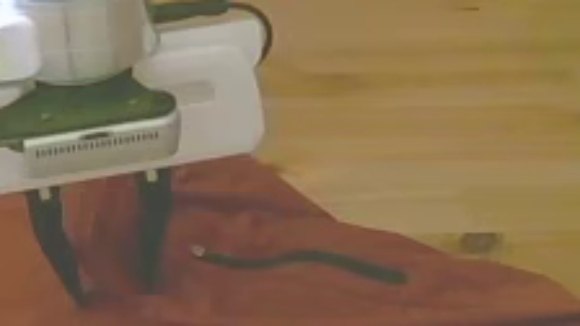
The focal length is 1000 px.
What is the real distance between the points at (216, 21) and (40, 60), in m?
0.106
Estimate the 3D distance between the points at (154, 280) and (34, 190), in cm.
10.2
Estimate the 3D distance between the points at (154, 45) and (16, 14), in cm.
8.3
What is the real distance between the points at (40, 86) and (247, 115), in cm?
12.0
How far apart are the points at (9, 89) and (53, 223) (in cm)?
10.5
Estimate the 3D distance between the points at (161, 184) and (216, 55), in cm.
9.2
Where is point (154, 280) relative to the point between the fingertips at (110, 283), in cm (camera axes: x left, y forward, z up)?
-2.8, -1.0, 0.4
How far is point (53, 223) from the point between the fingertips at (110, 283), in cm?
6.8
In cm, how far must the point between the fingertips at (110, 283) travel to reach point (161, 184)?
8.5
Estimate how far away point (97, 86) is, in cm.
53.3
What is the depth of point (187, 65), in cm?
55.0
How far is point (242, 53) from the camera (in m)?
0.553
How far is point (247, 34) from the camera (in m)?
0.564
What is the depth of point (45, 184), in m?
0.579
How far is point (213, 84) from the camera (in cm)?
55.9
